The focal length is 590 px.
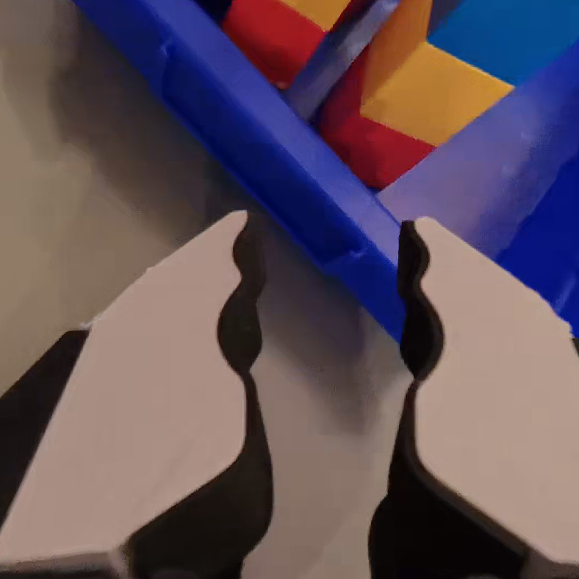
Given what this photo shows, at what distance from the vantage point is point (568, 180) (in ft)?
0.85

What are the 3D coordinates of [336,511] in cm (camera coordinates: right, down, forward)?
(1.6, 7.3, 19.6)

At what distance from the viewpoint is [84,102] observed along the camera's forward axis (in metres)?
0.20

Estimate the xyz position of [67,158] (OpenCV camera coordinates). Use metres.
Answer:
(-0.069, -0.042, 0.193)

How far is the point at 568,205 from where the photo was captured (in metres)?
0.24

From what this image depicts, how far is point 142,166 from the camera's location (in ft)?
0.66

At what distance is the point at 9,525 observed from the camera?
6.7 centimetres

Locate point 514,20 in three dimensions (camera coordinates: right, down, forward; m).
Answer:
(0.055, -0.066, 0.139)

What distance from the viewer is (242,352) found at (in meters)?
0.11

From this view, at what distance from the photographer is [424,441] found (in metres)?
0.07

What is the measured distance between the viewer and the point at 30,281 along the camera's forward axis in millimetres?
180

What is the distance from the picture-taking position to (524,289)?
100mm
